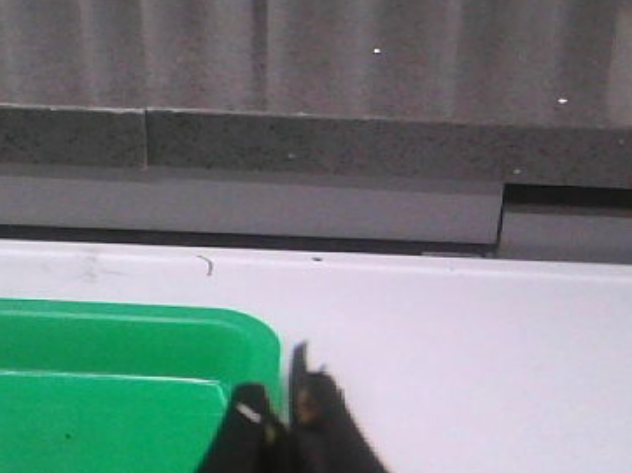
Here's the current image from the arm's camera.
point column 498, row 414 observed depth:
42.4 centimeters
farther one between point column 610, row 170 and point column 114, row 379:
point column 610, row 170
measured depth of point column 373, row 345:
47.2 centimeters
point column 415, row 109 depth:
53.9 centimeters
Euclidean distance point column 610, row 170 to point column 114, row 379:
31.6 centimeters
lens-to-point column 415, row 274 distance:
54.6 centimeters
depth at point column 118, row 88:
55.5 centimeters
